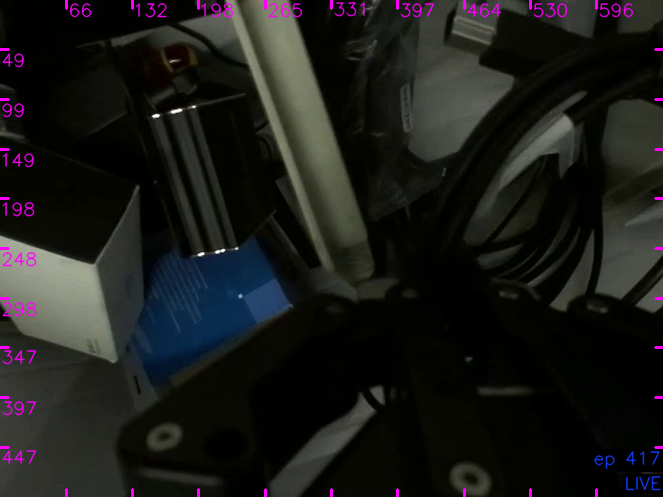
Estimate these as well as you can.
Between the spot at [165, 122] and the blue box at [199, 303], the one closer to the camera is the spot at [165, 122].
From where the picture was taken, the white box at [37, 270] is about 9 inches away.
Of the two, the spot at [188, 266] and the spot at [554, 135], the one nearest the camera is the spot at [554, 135].
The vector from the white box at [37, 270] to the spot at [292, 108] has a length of 6 inches.
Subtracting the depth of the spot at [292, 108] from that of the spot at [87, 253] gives 2 inches.
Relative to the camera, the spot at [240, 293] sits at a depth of 12 inches.
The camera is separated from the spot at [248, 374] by 4 inches.
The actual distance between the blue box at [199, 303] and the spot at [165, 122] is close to 5 inches.
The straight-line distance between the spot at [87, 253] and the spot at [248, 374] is 6 inches.
